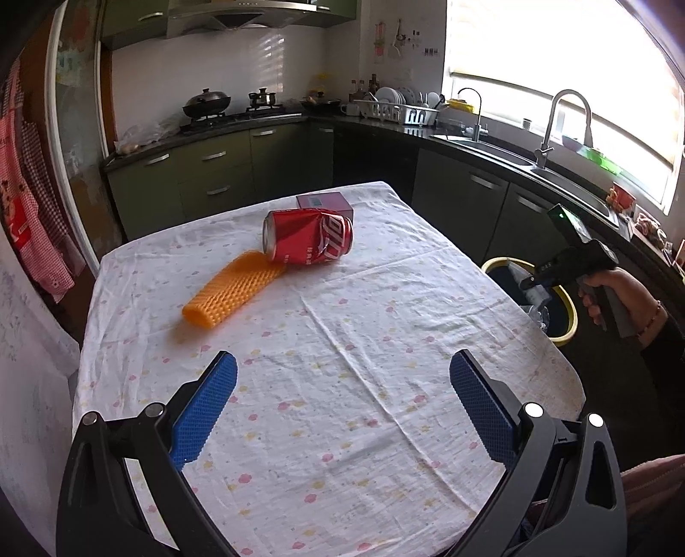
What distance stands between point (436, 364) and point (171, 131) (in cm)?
195.2

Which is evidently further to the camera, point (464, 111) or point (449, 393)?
point (464, 111)

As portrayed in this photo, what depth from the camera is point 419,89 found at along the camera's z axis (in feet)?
4.207

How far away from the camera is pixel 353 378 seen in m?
0.239

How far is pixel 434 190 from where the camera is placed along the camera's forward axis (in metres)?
0.960

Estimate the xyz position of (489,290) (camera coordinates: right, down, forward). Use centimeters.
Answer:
(21.9, 1.1, 34.1)

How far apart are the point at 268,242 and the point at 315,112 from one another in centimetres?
165.4

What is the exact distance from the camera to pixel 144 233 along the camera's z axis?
1.238 m

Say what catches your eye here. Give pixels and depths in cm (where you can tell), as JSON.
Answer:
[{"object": "bin", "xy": [565, 317]}, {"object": "orange foam net", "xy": [231, 291]}, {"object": "sink", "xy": [569, 187]}, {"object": "dented red can", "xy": [308, 236], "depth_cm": 33.0}, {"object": "table", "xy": [343, 343], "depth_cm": 26.9}, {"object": "purple box", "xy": [326, 202], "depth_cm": 40.3}]

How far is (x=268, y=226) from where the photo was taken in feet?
1.039

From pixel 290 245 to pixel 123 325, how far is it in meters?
0.258

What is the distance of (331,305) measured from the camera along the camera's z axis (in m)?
0.311

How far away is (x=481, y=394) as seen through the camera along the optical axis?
0.080 m

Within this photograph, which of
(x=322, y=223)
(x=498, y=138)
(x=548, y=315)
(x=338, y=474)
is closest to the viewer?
(x=338, y=474)

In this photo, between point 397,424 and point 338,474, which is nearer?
point 338,474

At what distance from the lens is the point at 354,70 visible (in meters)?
1.494

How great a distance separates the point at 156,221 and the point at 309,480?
1605 mm

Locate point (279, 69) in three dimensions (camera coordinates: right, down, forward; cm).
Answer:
(-47.1, -166.2, 151.9)
